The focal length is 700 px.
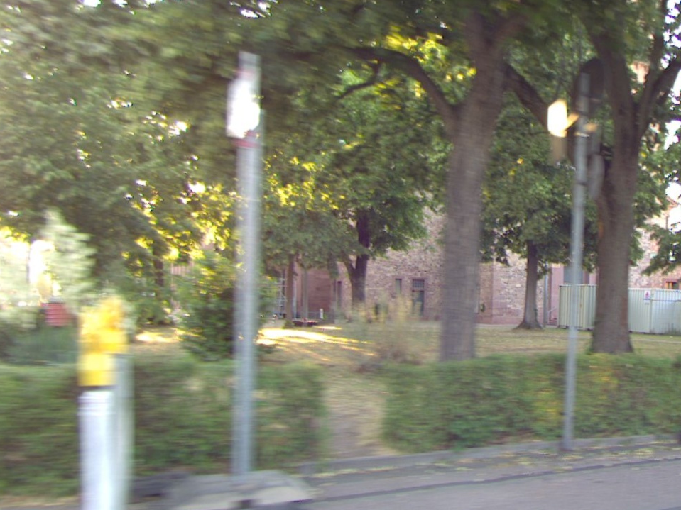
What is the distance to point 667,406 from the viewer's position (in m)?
7.48

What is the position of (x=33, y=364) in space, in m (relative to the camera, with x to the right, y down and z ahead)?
(-2.48, 0.89, 6.29)

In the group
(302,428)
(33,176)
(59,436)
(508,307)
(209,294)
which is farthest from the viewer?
(508,307)

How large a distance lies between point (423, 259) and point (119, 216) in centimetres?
4045

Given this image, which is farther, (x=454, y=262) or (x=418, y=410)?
(x=454, y=262)

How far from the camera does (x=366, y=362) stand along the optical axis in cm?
1215

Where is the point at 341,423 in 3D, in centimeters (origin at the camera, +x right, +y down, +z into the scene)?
(1, 168, 730)

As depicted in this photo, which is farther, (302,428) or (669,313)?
(669,313)

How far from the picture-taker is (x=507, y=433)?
6.93 meters

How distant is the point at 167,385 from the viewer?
5787 mm

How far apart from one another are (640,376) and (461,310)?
2157 millimetres

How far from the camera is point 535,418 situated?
6915mm

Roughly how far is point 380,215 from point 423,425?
105ft

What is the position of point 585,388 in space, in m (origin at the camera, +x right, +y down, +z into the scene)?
(2.60, 1.35, 7.08)

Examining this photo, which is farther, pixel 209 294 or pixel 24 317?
pixel 209 294

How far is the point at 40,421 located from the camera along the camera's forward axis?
560cm

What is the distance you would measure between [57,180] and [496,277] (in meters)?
37.8

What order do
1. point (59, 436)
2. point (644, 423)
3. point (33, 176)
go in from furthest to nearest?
point (33, 176) → point (644, 423) → point (59, 436)

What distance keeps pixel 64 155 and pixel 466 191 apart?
51.6ft

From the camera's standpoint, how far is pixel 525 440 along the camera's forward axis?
6.67 meters

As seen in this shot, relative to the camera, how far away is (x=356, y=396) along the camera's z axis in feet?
28.8

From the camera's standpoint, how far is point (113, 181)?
1904 centimetres

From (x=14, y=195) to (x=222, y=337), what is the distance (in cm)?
714
